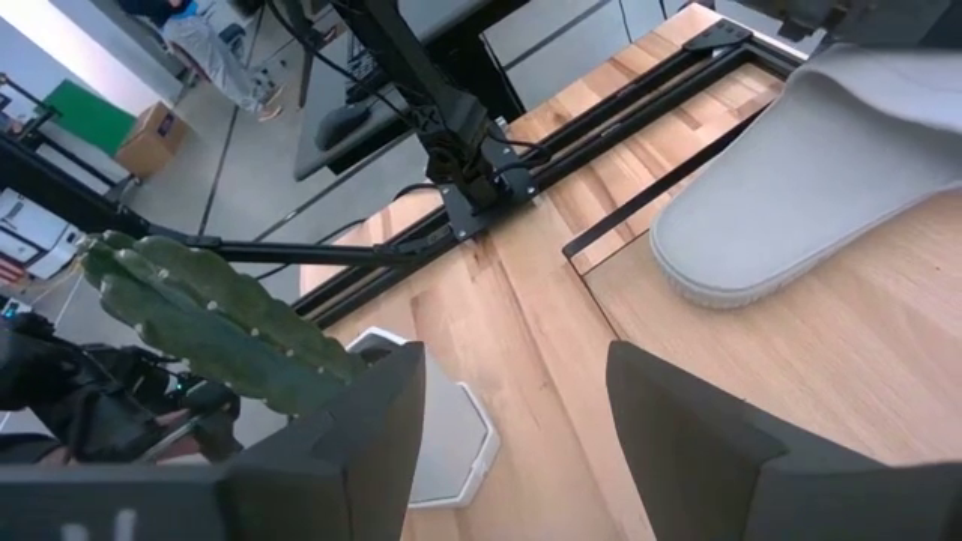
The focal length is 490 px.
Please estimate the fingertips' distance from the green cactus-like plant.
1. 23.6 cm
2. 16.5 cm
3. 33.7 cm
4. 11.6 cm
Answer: 1
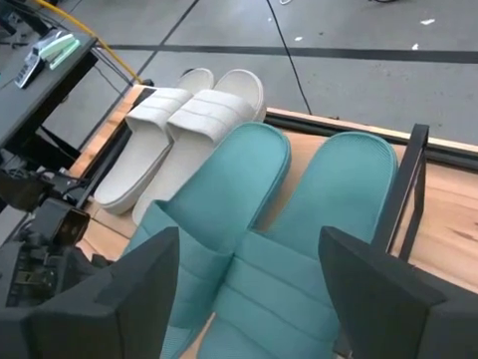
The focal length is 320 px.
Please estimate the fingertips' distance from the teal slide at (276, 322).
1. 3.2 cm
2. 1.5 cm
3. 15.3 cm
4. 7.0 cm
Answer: 3
